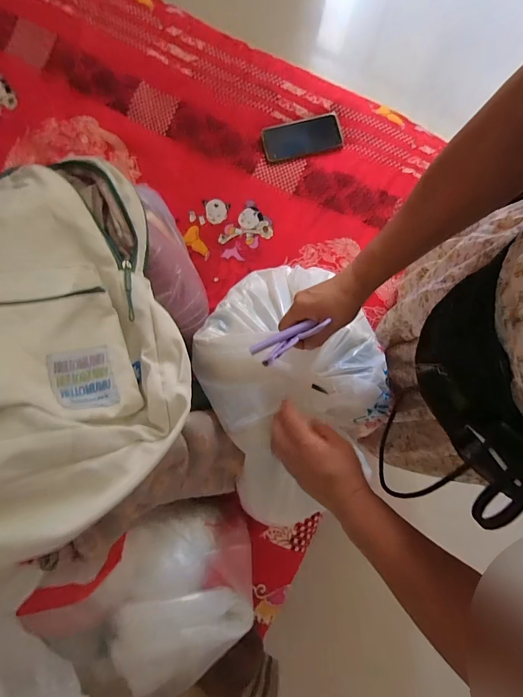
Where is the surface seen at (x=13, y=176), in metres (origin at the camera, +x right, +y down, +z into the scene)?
(-0.305, -0.212, 0.437)

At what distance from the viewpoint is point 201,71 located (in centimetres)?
76.3

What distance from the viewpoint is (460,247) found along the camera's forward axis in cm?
42.7

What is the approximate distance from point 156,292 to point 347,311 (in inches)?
9.91

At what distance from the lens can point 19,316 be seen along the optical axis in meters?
0.350

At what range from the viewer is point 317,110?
751 millimetres

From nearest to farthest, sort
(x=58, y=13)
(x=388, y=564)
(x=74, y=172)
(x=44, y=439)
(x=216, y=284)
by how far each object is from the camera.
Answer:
(x=44, y=439)
(x=388, y=564)
(x=74, y=172)
(x=216, y=284)
(x=58, y=13)

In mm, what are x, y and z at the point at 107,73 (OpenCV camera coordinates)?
(-328, -589, 760)

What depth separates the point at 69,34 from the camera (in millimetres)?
771

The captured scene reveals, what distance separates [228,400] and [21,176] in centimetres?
38.2

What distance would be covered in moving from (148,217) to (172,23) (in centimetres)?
58.6

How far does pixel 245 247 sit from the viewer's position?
70.4 centimetres

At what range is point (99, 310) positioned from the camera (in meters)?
0.387

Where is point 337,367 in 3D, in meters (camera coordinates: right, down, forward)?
(0.103, 0.026, 0.483)

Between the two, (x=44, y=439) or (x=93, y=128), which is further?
(x=93, y=128)

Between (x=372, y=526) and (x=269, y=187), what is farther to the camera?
(x=269, y=187)

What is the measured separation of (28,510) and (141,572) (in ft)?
0.893

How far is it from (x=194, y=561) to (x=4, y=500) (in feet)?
1.063

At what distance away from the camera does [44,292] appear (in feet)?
1.210

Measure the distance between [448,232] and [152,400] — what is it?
346 millimetres

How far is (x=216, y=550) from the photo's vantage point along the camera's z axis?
533mm

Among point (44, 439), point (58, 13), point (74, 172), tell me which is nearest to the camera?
point (44, 439)
